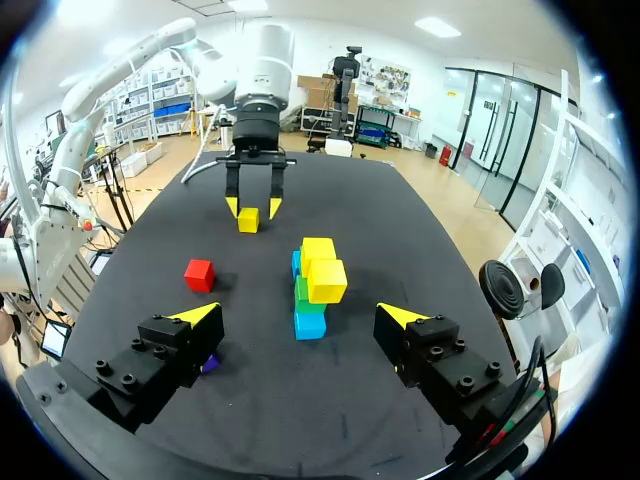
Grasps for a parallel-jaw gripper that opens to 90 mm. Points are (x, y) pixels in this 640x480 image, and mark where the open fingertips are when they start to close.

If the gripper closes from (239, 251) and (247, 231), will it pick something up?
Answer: No

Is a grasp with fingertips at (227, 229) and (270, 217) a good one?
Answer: No

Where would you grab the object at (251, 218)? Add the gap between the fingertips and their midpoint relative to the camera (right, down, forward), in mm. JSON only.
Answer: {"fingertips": [[234, 222], [264, 224]], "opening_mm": 52, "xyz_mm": [-97, -16, 354]}

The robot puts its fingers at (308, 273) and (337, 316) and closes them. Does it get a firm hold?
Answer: No

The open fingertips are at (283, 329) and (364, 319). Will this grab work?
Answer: No

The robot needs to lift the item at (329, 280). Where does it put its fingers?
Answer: [[282, 284], [354, 282]]

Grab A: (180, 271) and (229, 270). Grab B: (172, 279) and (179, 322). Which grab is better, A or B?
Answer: A

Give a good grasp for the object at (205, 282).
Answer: [[201, 302], [210, 260]]

